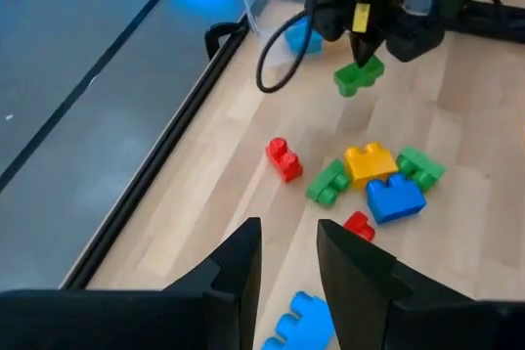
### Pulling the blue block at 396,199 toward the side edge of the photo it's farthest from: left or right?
left

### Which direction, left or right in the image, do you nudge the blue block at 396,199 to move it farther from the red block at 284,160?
right

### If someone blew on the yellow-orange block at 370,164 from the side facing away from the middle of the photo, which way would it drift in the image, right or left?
left

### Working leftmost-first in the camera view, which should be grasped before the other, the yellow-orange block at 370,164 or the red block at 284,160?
the red block

